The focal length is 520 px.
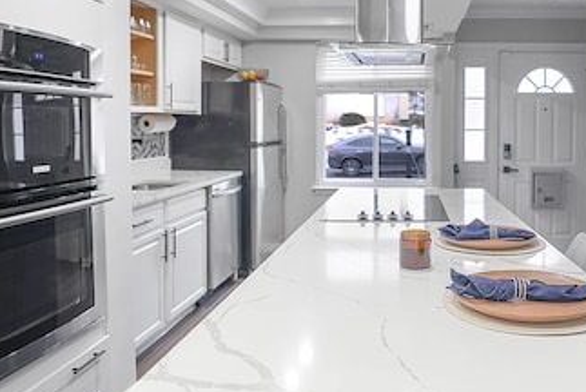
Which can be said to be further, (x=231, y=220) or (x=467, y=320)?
(x=231, y=220)

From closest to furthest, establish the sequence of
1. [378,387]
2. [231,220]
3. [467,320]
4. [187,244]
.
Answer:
1. [378,387]
2. [467,320]
3. [187,244]
4. [231,220]

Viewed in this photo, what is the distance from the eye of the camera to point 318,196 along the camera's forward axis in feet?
18.0

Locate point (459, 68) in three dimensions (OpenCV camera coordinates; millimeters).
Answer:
(1655, -1267, 4905)

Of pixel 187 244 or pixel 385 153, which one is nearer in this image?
pixel 187 244

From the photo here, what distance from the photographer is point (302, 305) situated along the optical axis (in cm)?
124

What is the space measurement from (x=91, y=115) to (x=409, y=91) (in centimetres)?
351

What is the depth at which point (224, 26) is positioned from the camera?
465 centimetres

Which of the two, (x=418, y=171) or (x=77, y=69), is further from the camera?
(x=418, y=171)

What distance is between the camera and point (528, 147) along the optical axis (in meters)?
4.83

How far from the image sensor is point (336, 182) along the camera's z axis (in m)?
5.51

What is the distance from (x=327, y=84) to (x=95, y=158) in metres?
3.21

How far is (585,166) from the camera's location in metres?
4.72

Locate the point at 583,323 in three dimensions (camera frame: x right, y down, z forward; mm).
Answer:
(591, 264, 1008)

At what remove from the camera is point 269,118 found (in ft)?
15.6

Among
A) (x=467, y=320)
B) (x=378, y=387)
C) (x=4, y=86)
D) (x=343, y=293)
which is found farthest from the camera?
(x=4, y=86)

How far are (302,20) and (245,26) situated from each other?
1.78 feet

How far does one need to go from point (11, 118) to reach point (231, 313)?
1.16 metres

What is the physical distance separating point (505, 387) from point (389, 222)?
141cm

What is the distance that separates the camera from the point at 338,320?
1140 millimetres

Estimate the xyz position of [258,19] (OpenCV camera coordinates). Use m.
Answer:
(-0.30, -1.63, 4.84)

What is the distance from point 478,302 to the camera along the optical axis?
1114 millimetres

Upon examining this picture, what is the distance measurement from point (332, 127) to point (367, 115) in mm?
380
